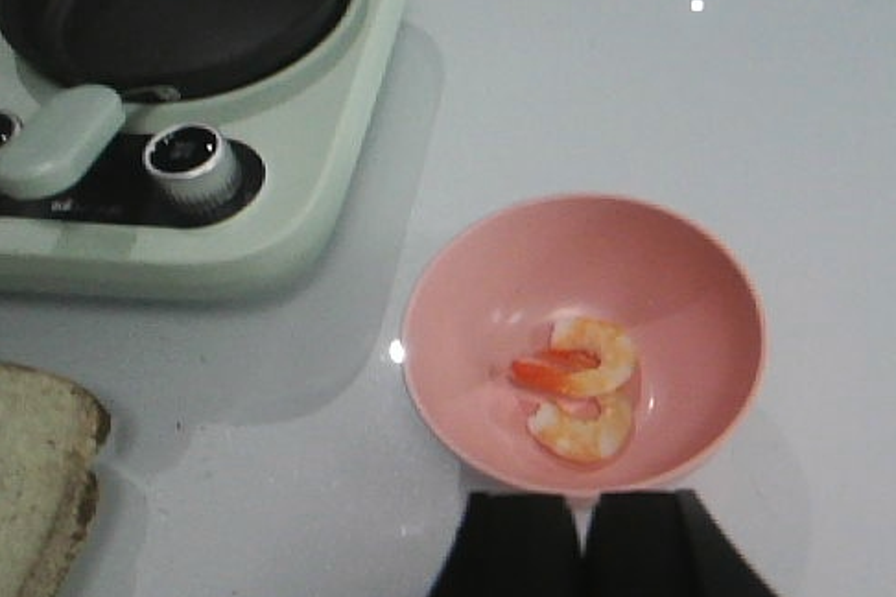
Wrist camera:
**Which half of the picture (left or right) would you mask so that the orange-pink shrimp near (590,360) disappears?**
right

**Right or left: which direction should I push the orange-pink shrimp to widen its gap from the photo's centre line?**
right

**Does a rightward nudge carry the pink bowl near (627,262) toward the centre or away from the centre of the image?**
away from the centre

